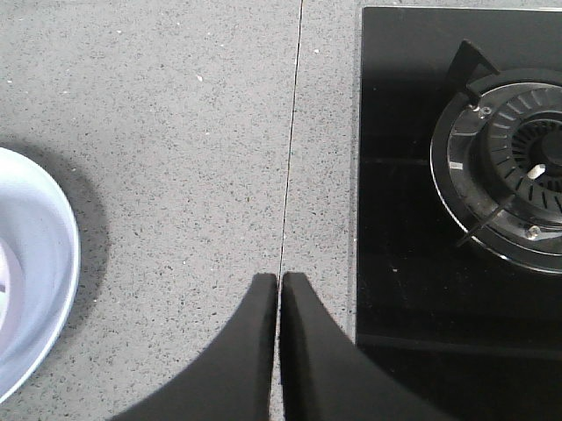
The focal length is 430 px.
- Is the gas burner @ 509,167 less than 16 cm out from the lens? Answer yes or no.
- no
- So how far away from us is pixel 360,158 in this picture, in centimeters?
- From where the picture was taken, pixel 360,158 is about 37.7 cm away.
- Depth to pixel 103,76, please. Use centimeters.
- The z-distance from the camera to pixel 103,76 is 42.8 cm.
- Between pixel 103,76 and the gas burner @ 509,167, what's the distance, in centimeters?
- The direct distance between pixel 103,76 and the gas burner @ 509,167 works out to 37.1 cm.
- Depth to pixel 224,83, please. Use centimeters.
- The picture puts pixel 224,83 at a depth of 41.9 cm.
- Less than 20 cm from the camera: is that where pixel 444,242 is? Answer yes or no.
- no
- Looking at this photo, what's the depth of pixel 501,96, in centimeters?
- The z-distance from the camera to pixel 501,96 is 37.1 cm.
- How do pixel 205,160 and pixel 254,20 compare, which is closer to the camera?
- Out of pixel 205,160 and pixel 254,20, closest to the camera is pixel 205,160.
